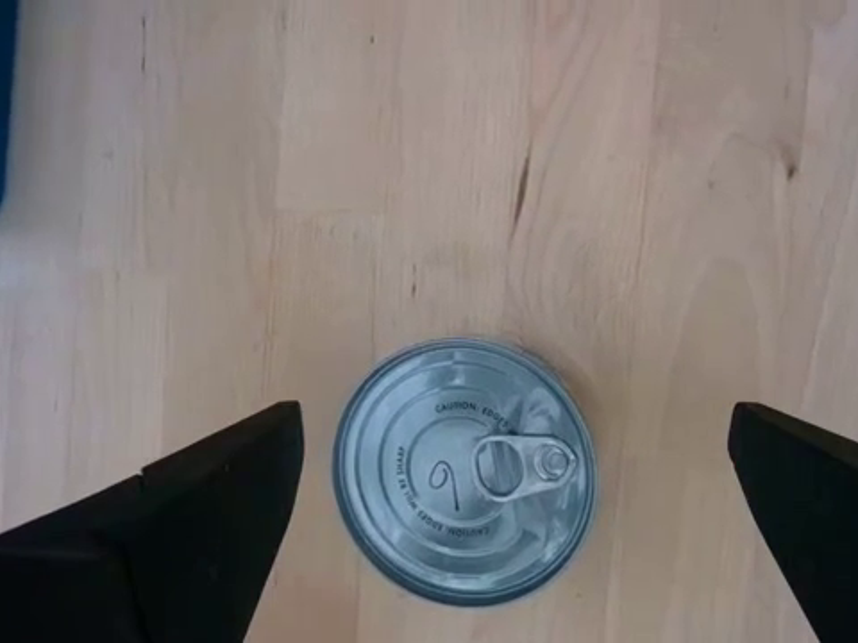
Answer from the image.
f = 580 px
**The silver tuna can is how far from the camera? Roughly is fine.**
around 7 in

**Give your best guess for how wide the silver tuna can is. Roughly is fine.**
around 3 in

